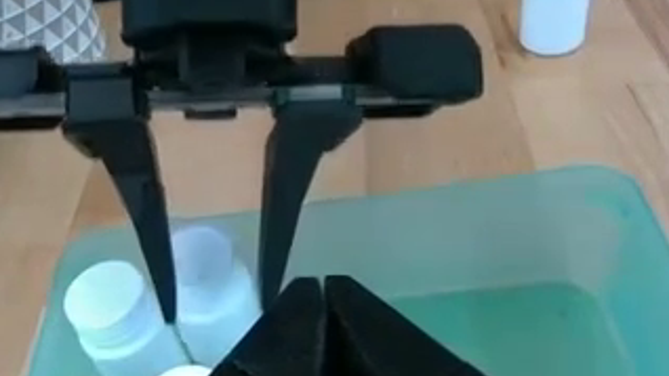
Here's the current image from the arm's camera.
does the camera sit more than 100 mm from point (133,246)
Yes.
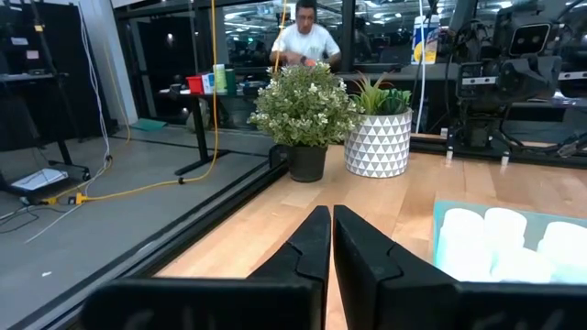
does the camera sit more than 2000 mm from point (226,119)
Yes.
